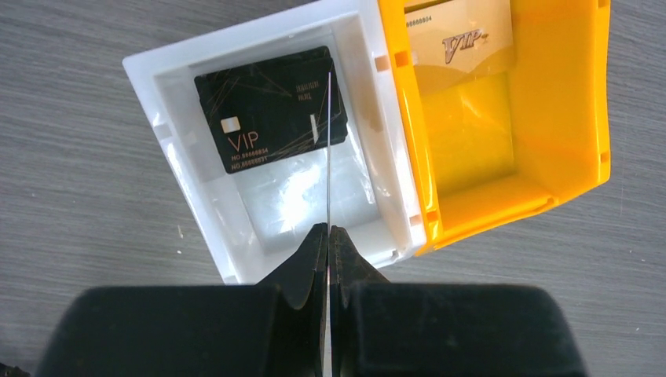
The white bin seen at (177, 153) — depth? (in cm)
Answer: 16.5 cm
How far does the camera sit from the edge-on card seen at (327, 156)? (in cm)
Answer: 25.6 cm
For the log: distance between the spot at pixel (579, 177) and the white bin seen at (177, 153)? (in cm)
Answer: 24.3 cm
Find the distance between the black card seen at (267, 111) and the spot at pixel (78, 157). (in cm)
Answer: 13.7 cm
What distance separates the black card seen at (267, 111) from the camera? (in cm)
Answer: 22.3 cm
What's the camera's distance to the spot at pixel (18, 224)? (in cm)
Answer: 24.1 cm
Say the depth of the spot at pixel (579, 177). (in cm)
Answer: 21.9 cm
